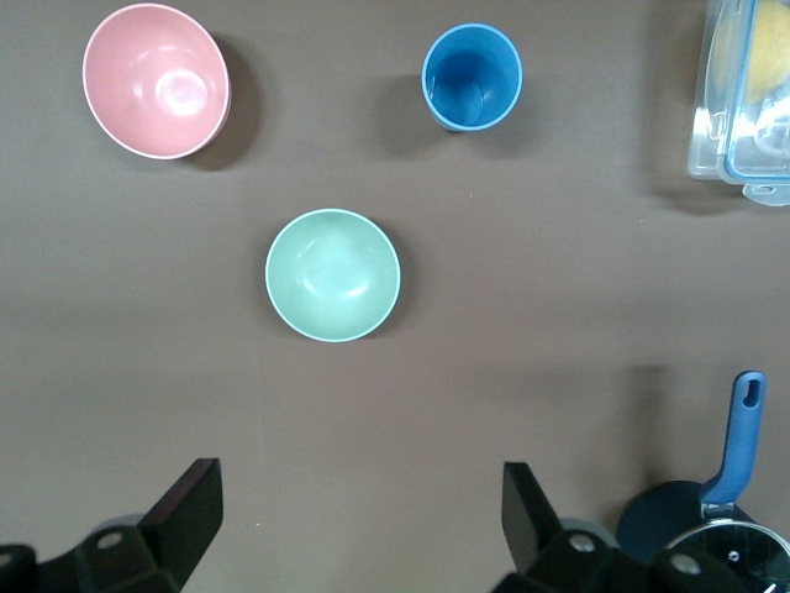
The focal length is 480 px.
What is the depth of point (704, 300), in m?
0.54
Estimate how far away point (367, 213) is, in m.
0.52
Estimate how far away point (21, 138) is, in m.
0.51
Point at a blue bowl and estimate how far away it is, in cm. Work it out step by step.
Pixel: (333, 268)
Endpoints: (266, 275), (400, 275)
Apparent span = 400 − 266 = 134 px
Physical span ≈ 13.9 cm
Distance = focal length × physical span ÷ apparent span = 480 × 13.9 ÷ 134 = 49.8 cm
